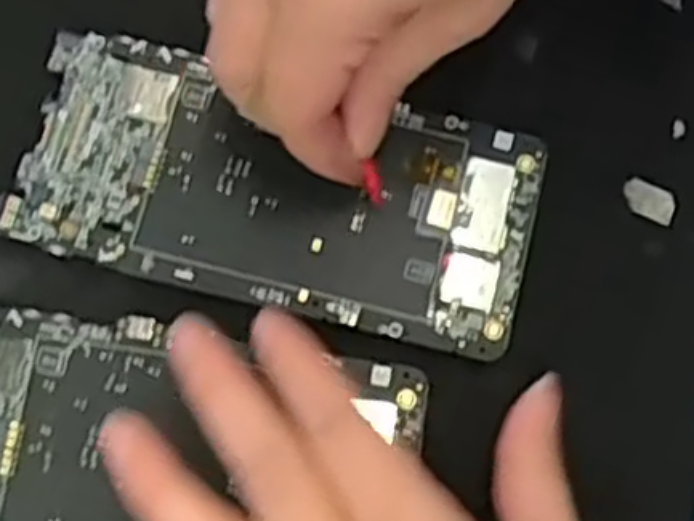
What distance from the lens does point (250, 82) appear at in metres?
0.276

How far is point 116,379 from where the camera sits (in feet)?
0.991

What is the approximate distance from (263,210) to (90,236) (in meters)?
0.053

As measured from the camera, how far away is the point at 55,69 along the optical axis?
32.6cm

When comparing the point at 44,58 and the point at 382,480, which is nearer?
the point at 382,480

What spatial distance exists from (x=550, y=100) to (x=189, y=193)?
0.387 feet

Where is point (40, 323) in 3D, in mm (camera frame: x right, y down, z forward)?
(-91, 19, 305)

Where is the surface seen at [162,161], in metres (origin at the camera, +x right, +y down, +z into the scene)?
(-0.057, -0.031, 0.318)

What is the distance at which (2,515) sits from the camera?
11.43 inches

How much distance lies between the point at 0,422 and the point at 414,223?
13.5 centimetres

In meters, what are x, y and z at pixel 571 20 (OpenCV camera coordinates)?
(0.074, -0.079, 0.342)

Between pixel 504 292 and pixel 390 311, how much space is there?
0.114 ft

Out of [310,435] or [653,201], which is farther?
[653,201]

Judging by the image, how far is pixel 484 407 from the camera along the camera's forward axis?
30.4 centimetres

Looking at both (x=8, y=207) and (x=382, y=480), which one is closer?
(x=382, y=480)

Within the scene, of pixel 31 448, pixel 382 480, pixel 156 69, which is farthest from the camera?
pixel 156 69

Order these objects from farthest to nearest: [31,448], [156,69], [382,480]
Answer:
[156,69]
[31,448]
[382,480]

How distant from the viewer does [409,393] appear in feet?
0.992

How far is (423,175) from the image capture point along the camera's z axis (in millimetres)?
319

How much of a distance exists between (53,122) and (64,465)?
0.105 m

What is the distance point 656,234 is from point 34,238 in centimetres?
19.0

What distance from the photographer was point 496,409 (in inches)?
11.97

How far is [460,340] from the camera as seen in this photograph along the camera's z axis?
0.307 meters
